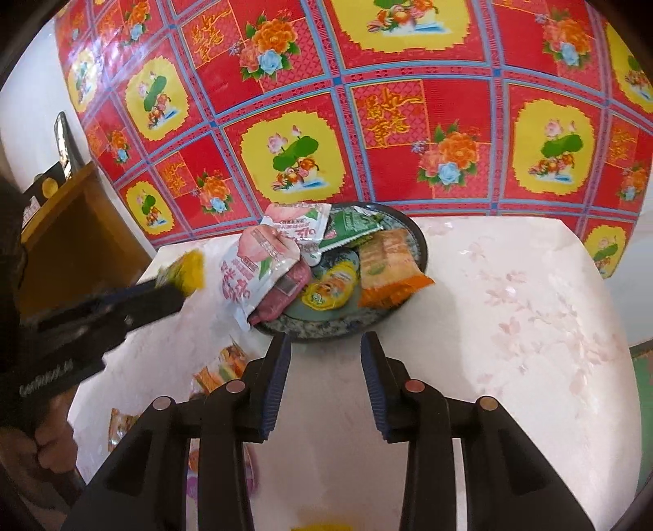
Q1. For the point at column 340, row 416 and the point at column 278, row 88, which is farther from the camera?
A1. point at column 278, row 88

Q2. Estimate the camera's range to the point at column 192, row 101. (Unit: millimeters) Roughly is fine. Digits only.
A2. 205

Q3. Please give distance of the point at column 275, row 190 from the point at column 378, row 397. (Unit: millimeters) Roughly is fine. Digits only.
A3. 265

Q4. The point at column 378, row 397 or the point at column 275, row 190, farther from camera?
A4. point at column 275, row 190

Q5. I'd like the distance from the camera to the point at column 418, row 386. (Unit: millimeters) Roughly is fine. Digits only.
A5. 76

Q6. How far does the point at column 519, row 218 lie from the point of view of this shot in millimeters? Roughly is fine. Digits only.
A6. 208

